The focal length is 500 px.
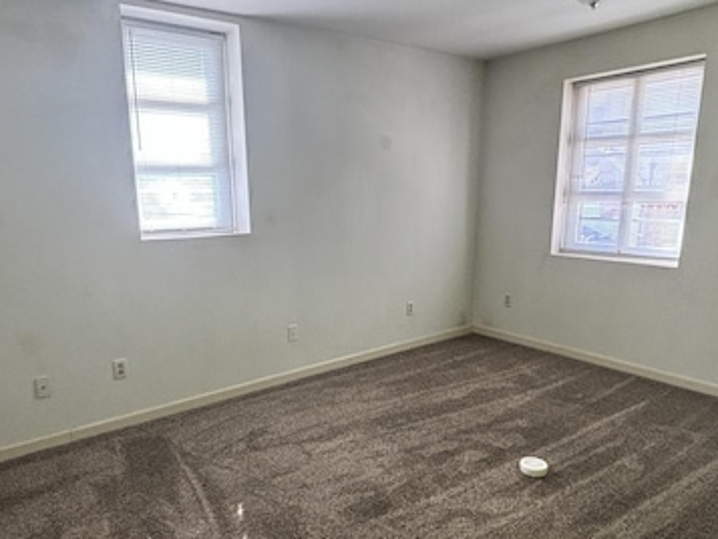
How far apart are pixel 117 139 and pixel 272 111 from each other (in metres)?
1.09

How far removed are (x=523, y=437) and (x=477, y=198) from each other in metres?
2.60

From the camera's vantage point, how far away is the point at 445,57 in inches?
177

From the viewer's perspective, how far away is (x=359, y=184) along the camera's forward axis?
4.01 meters

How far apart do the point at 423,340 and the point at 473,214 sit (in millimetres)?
1305

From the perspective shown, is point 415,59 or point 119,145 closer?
point 119,145

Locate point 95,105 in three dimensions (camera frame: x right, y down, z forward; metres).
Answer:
(-1.45, -0.88, 2.63)

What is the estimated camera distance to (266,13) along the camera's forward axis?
10.4ft

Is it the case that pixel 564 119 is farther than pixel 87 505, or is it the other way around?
pixel 564 119

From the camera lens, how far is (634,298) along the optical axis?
399cm

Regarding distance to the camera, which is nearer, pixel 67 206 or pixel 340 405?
pixel 67 206

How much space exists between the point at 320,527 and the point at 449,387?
1796mm

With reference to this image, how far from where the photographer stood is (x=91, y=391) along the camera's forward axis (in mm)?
2740

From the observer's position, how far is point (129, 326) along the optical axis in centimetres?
286

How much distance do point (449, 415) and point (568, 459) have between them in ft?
2.34

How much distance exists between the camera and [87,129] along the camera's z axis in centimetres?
261

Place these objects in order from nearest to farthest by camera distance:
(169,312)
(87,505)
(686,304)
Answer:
(87,505), (169,312), (686,304)

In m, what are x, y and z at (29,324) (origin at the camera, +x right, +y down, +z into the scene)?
(-1.78, 0.30, 2.49)

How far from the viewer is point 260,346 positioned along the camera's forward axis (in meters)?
3.51

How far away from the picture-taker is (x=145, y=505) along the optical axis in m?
2.13

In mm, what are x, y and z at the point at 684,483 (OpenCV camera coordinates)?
(1511, 1026, 2515)

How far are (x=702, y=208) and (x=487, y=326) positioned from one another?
1960 mm

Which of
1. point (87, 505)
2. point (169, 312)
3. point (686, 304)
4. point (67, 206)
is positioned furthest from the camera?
point (686, 304)
